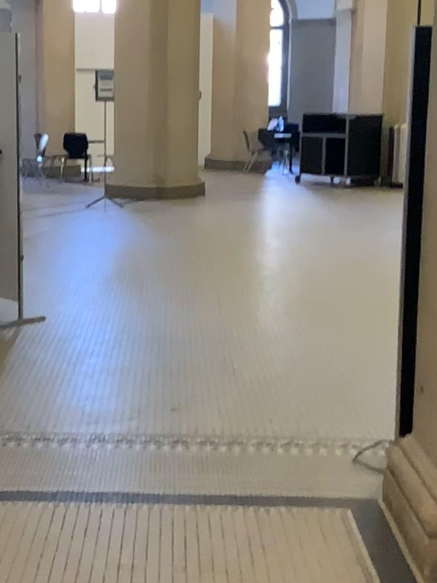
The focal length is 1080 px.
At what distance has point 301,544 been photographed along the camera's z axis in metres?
3.83

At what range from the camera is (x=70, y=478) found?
4379 millimetres

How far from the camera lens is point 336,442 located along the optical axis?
4.82m

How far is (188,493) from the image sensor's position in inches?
167
